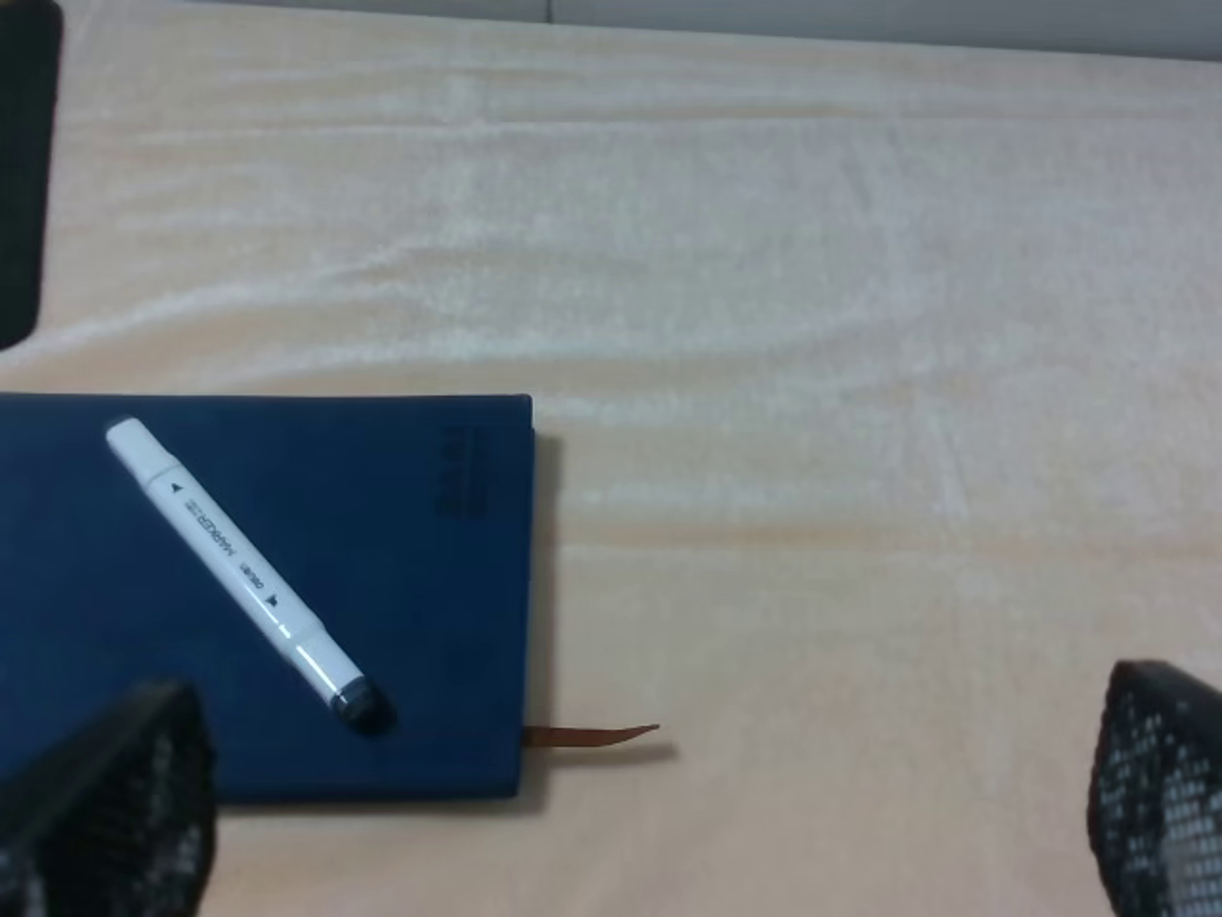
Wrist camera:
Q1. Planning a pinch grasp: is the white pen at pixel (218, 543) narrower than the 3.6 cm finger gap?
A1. yes

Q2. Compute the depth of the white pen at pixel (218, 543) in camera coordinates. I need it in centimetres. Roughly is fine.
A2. 39 cm

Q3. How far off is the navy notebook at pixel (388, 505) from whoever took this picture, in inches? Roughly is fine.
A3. 16 in

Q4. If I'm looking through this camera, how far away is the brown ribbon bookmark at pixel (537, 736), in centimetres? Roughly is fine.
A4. 37 cm

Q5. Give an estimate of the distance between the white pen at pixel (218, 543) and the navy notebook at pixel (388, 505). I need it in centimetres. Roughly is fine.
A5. 6 cm

